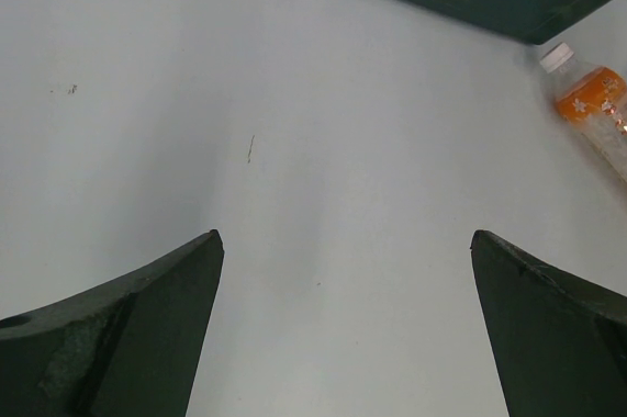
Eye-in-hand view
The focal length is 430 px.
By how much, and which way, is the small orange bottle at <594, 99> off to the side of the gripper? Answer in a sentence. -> Seen from the wrist camera, the small orange bottle at <594, 99> is offset from the fingertips by 24.3 cm right.
